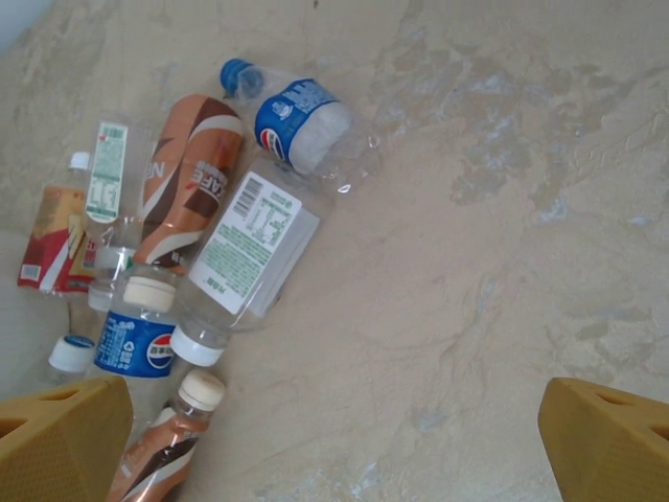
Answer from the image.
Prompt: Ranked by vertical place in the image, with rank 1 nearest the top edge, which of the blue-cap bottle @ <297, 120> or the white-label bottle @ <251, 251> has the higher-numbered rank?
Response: the white-label bottle

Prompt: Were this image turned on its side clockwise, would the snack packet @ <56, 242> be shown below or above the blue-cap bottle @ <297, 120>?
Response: above

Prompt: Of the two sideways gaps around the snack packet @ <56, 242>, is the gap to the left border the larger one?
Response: no

